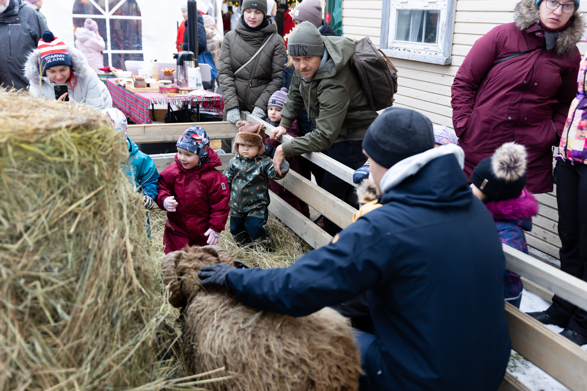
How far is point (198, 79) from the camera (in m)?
6.92
